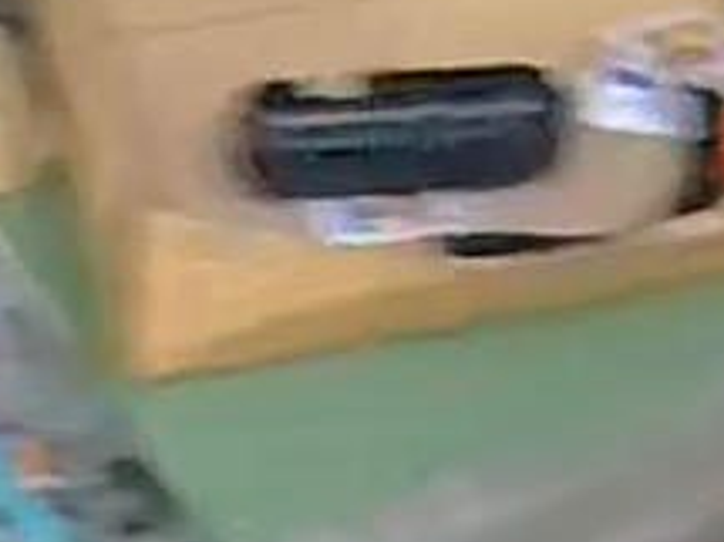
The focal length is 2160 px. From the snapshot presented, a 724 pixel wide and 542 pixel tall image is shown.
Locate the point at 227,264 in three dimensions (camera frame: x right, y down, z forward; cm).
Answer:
(-4.0, -0.2, 64.0)

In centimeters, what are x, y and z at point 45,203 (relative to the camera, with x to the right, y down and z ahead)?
(-10.7, -2.3, 73.6)

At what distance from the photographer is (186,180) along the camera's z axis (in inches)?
29.30

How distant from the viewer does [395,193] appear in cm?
73.5

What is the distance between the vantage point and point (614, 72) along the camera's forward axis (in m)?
0.77

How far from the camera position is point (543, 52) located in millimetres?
791

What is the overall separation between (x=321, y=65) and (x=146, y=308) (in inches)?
6.93

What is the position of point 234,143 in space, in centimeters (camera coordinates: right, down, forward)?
(-4.3, -4.3, 73.4)

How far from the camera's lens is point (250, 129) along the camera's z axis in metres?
0.74

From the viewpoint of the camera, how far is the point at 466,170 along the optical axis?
73.2cm

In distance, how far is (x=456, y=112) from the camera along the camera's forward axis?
0.73 metres

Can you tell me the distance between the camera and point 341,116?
2.417 feet

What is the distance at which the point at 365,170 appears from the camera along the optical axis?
2.408 ft
